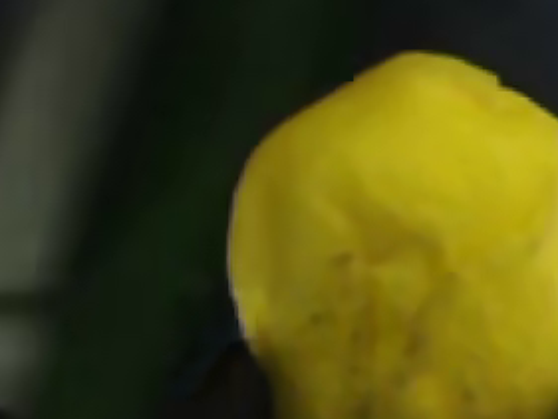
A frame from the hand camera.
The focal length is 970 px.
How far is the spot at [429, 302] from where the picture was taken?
I'd estimate 10.4 centimeters.
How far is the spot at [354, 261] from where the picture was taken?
I'd estimate 10.6 centimeters.
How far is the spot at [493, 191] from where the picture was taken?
I'd estimate 10.6 centimeters.
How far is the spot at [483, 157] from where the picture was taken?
I'd estimate 10.7 centimeters.
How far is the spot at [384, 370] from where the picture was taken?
I'd estimate 10.6 centimeters.
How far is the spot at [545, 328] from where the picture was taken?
I'd estimate 10.6 centimeters.
